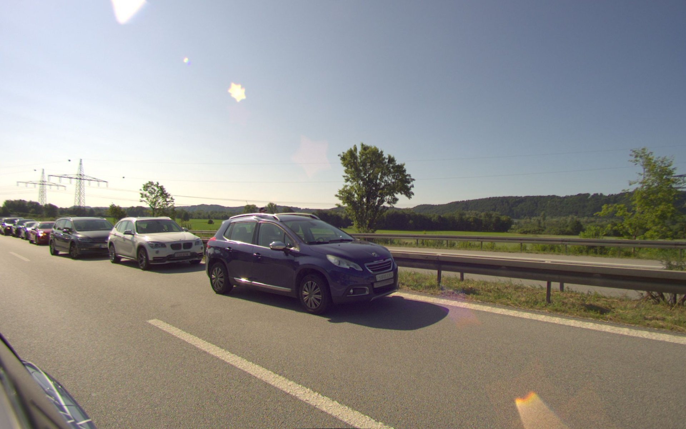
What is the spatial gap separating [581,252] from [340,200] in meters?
17.2

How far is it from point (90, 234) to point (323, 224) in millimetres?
11998

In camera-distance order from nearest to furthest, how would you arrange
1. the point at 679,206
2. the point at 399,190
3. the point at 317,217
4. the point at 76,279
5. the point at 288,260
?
the point at 288,260 < the point at 317,217 < the point at 76,279 < the point at 679,206 < the point at 399,190

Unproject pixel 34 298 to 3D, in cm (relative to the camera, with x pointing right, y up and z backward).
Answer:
(-583, -158, -685)

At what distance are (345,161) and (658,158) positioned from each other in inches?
824

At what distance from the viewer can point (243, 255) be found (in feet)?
21.0

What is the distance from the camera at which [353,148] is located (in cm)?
3079

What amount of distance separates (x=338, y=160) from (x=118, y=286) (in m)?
25.1

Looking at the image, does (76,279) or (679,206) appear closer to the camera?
(76,279)

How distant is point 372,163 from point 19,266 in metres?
23.1

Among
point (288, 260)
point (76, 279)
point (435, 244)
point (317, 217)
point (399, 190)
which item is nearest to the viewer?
point (288, 260)

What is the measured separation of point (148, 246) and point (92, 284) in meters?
2.18

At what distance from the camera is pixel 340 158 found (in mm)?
31791

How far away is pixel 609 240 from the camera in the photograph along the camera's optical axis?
15.7 meters

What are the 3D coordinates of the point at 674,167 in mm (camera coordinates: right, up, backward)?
(17314, 2265, -18303)

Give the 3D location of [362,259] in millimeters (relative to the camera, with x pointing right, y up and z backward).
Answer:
(378, -671, -5385)

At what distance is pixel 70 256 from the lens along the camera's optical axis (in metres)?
13.9

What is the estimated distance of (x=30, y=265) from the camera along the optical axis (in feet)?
40.5

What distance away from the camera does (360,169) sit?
98.6 ft

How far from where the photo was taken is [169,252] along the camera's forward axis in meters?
10.4

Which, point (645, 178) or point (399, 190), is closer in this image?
point (645, 178)

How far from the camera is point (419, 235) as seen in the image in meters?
22.0

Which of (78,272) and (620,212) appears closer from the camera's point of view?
(78,272)
